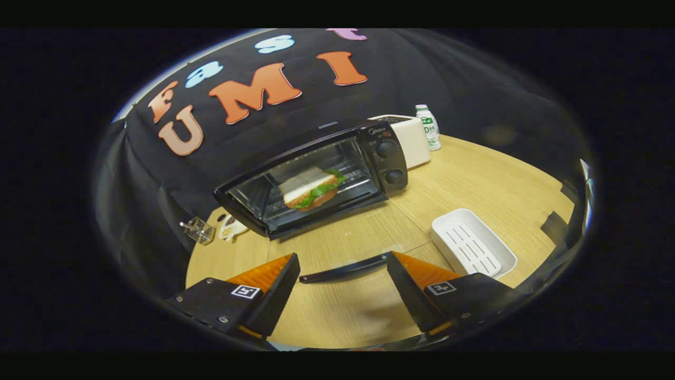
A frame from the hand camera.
What's the distance from my viewpoint to the round wooden table near (475, 174) in mm? Answer: 315 millimetres
I'd like the distance from the camera to the white tray near (472, 243). Use mm. Answer: 196 millimetres
Tell me the distance from the viewpoint to the white appliance near (413, 138). Use mm. Answer: 377 millimetres
Between pixel (352, 283) and the round wooden table near (475, 174), what's the distance in mm? Answer: 375 millimetres
Please tell me whether pixel (292, 145) or the oven door near (342, 269) is farther from the camera. Answer: Pixel (292, 145)
quick q: pixel (465, 135) under 600 millimetres from the cam? Answer yes or no. Answer: No
300 millimetres: is pixel (265, 193) farther than that from the camera? Answer yes or no. Answer: Yes
Along the viewing direction, how far away is pixel (410, 209) in mm? Answer: 323 millimetres
